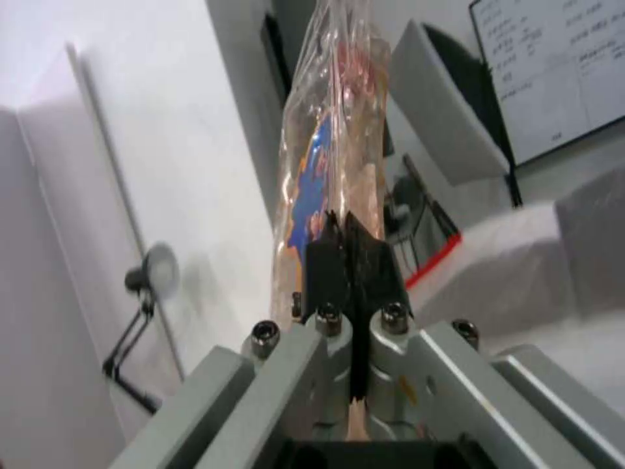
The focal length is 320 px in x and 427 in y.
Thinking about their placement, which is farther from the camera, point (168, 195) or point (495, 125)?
point (495, 125)

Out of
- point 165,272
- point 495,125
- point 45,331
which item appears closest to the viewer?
point 165,272

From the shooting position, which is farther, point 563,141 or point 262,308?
point 563,141

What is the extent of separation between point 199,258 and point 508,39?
7.997 feet

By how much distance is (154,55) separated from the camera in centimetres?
97.6

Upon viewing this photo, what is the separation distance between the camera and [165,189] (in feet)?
3.474

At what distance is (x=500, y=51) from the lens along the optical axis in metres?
2.318

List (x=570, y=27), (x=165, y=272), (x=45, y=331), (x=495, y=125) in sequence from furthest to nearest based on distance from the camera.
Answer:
(x=570, y=27)
(x=495, y=125)
(x=45, y=331)
(x=165, y=272)

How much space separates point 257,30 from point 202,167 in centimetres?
40.0

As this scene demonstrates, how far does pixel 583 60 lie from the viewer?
215.3 centimetres

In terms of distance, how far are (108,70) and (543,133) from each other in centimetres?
268.6

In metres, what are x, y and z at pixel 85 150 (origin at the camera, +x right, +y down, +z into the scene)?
(-0.820, -0.228, 1.128)

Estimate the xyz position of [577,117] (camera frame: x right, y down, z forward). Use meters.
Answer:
(1.845, -0.622, 2.212)

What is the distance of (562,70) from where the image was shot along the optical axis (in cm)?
220.4

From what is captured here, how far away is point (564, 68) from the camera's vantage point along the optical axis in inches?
86.51

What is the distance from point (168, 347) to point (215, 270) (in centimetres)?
32.0

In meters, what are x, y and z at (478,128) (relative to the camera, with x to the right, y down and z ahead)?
(0.771, -0.376, 1.481)

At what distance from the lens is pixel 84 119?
1.105 meters

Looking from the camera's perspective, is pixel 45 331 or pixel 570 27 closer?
pixel 45 331

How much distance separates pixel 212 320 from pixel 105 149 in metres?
0.594

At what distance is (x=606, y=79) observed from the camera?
6.962 feet

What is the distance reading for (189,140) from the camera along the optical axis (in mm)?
981

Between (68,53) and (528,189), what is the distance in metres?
2.991
